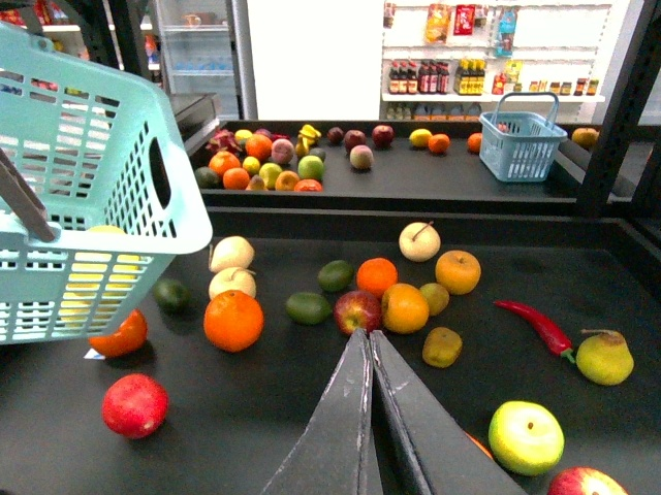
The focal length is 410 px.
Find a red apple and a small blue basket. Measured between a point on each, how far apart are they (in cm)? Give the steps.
Red apple: pixel (135, 405), depth ≈ 51.6 cm
Small blue basket: pixel (516, 144), depth ≈ 128.4 cm
Difference across the image ≈ 98.8 cm
Depth difference = 128.4 - 51.6 = 76.8 cm
Straight-line distance = √(difference across the image² + depth difference²) = √(98.8² + 76.8²) = 125.1 cm
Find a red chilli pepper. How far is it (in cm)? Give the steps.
Pixel: (547, 328)
Edges: (510, 301), (571, 353)
Size in pixels = √((571 - 510)² + (353 - 301)²) = 80 px
Physical size ≈ 14.1 cm
Depth = focal length × physical size / size in pixels = 410 × 14.1 / 80 = 72.3 cm
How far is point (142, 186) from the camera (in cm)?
45.5
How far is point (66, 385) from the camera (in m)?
0.621
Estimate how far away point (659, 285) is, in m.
0.785
